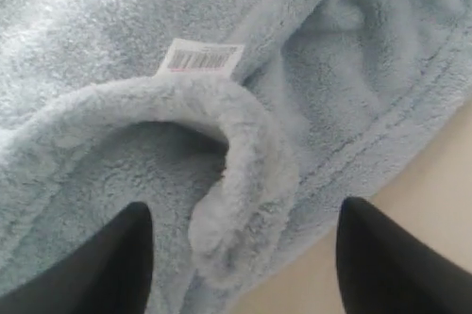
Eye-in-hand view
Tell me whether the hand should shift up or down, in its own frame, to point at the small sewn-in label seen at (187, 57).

up

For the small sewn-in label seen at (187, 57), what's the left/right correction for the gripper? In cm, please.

left by 2.6 centimetres

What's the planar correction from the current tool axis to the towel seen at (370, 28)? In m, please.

right by 0.057 metres / up by 0.040 metres

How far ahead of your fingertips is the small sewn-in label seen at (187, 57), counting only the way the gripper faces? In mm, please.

90 millimetres

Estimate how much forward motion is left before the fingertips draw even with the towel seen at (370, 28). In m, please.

0.120 metres

